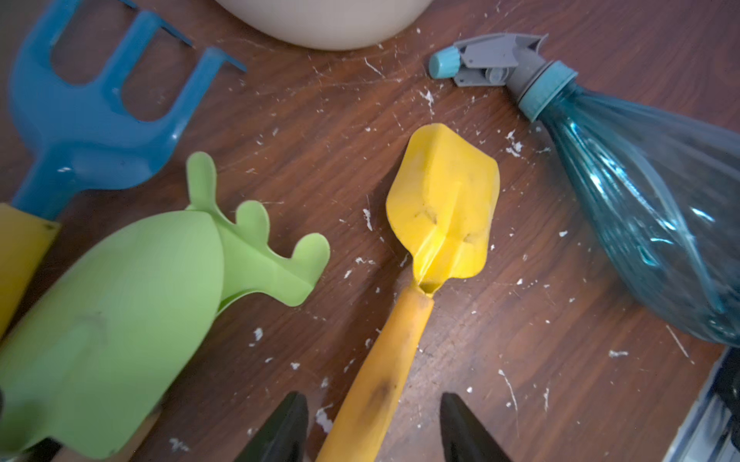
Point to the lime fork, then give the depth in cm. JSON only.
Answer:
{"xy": [256, 248], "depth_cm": 13.1}

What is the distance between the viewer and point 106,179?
0.379 feet

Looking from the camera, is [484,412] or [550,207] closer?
[484,412]

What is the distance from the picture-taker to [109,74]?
4.52 inches

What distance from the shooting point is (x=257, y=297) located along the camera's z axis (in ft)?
0.45

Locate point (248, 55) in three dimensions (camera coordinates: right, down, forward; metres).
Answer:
(-0.069, -0.103, 0.148)

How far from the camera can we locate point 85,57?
13.0 centimetres

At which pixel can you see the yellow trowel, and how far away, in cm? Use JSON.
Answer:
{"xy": [444, 204], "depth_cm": 13.5}

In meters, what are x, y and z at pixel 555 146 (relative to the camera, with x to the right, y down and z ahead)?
(0.129, -0.066, 0.180)

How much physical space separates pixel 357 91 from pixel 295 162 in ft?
0.19

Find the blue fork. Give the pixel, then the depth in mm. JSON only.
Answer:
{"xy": [80, 120], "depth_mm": 112}

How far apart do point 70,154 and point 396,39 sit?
0.18 metres

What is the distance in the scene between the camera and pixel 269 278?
133mm

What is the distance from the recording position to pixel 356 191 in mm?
155

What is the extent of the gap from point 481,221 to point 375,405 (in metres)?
0.10

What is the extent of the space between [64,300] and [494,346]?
0.713ft

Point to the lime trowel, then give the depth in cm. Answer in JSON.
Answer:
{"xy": [112, 312], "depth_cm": 10.5}

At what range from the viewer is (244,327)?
0.13m

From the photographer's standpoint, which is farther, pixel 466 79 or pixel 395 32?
pixel 466 79

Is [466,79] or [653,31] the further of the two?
[653,31]

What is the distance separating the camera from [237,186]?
0.14 metres
